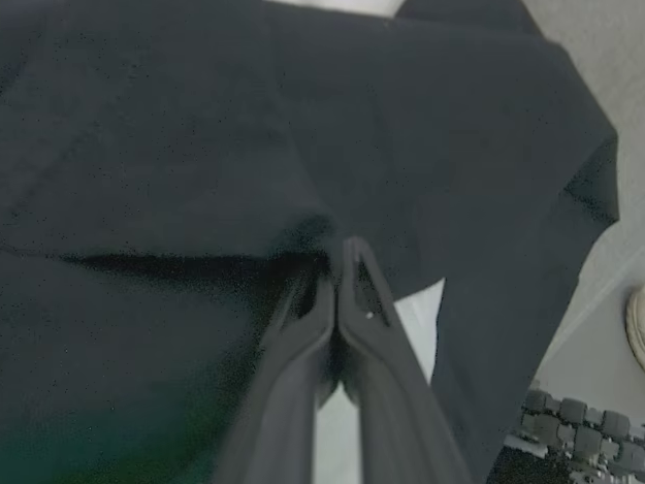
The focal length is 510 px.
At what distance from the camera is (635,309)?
75.4 centimetres

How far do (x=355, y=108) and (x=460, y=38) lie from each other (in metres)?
0.049

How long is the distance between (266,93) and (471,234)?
0.091 metres

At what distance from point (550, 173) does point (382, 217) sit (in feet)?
0.259

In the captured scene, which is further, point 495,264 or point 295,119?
point 495,264

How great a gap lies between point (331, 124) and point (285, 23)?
0.034m

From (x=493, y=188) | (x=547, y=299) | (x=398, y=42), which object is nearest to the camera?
(x=398, y=42)

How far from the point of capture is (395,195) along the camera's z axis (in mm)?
168

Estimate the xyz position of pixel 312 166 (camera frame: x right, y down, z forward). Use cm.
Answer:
(-0.3, -2.3, 15.2)

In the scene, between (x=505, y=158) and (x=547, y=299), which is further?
(x=547, y=299)

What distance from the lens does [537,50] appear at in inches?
7.20

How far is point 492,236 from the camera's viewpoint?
0.189m

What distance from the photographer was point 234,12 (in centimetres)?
13.6

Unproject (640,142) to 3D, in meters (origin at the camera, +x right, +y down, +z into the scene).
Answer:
(0.150, -0.047, 0.236)

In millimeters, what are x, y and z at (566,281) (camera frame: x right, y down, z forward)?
(104, 16, 217)

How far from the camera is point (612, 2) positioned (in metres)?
0.231

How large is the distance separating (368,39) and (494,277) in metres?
0.099

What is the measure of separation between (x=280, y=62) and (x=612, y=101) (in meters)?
0.165

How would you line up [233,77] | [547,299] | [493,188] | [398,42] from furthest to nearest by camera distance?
[547,299] → [493,188] → [398,42] → [233,77]

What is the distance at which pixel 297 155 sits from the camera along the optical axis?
0.483ft

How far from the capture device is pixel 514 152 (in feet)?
0.620

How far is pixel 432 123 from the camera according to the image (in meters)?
0.175

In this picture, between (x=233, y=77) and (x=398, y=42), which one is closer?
(x=233, y=77)
